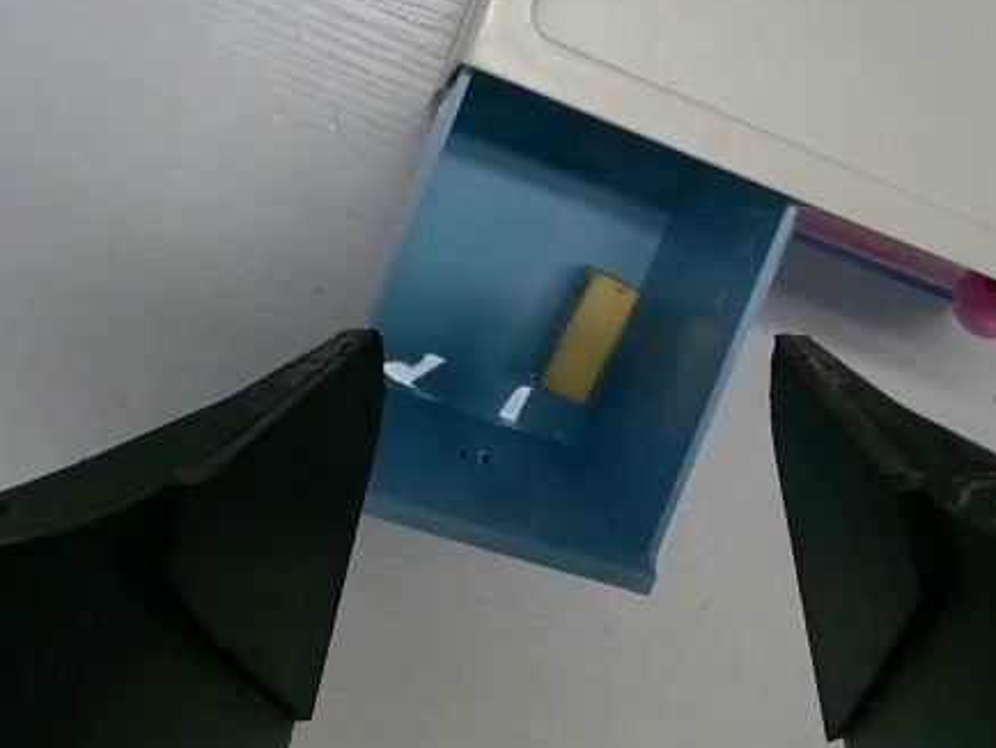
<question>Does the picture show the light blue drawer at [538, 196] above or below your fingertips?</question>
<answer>Above.</answer>
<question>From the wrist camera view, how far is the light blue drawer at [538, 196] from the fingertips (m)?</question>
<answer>Roughly 0.10m.</answer>
